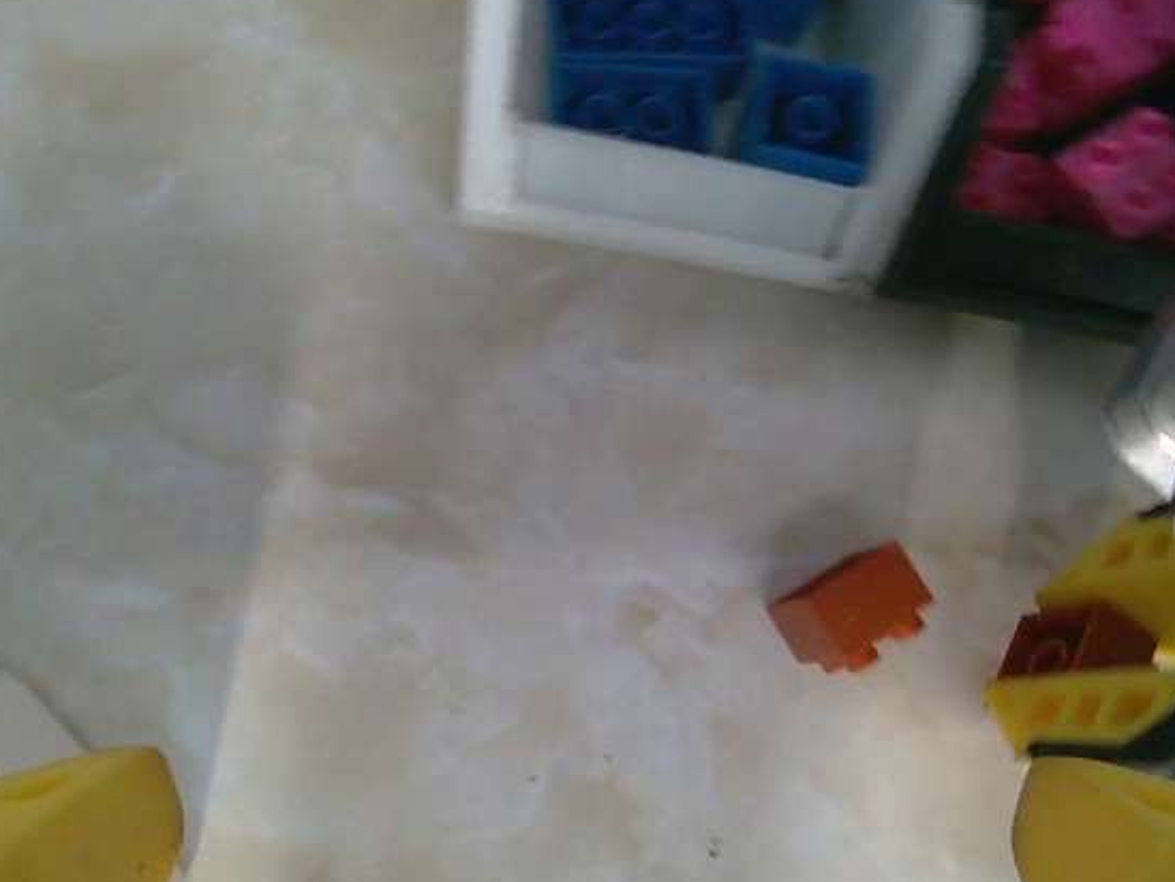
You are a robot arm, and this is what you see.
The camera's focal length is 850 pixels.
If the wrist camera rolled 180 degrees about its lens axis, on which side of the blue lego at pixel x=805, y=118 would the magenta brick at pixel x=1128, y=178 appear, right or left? left
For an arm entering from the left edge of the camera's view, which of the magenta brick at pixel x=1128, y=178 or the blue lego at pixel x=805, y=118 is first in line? the blue lego
